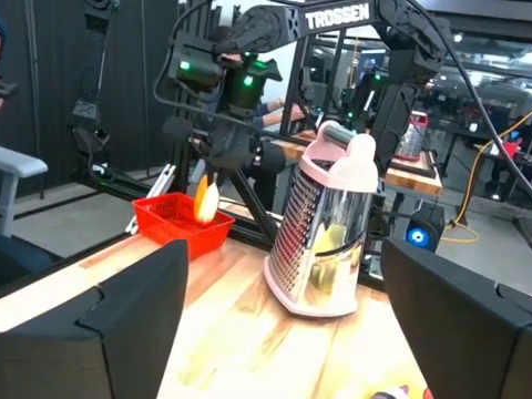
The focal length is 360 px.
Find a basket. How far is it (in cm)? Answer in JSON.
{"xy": [174, 208], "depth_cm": 69.5}
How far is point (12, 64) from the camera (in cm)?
230.6
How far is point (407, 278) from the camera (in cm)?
9.3
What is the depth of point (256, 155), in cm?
53.7
